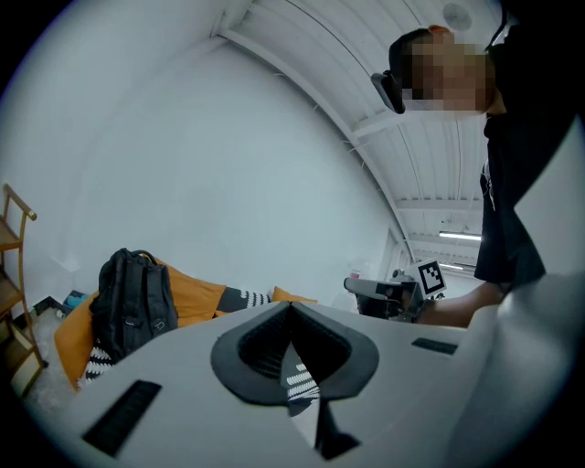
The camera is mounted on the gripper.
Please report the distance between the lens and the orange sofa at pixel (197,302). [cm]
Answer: 61.3 centimetres
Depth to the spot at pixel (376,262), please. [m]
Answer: 2.258 metres
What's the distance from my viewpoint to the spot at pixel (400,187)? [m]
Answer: 1.954 metres
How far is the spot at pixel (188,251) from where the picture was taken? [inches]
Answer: 30.3 inches
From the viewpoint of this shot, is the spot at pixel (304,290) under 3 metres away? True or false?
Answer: true
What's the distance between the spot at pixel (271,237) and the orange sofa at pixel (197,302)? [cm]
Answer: 69.2 centimetres
